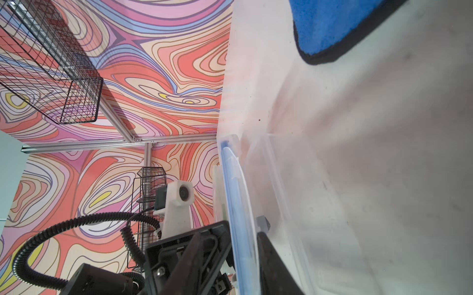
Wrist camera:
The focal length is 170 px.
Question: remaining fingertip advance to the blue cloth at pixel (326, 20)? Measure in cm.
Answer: approximately 7.6 centimeters

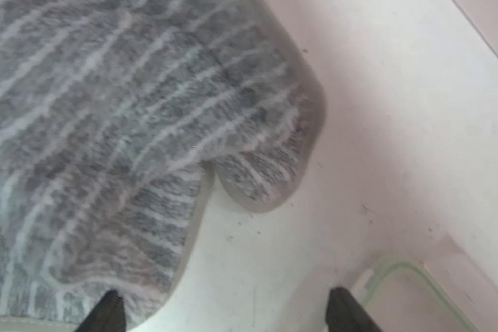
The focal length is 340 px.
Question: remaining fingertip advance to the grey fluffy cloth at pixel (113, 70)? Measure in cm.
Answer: approximately 5.9 centimeters

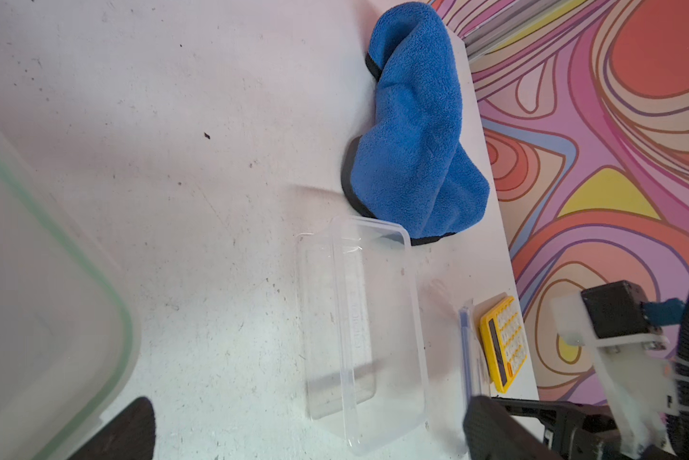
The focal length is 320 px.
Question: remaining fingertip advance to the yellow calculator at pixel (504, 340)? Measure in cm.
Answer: approximately 24.9 centimeters

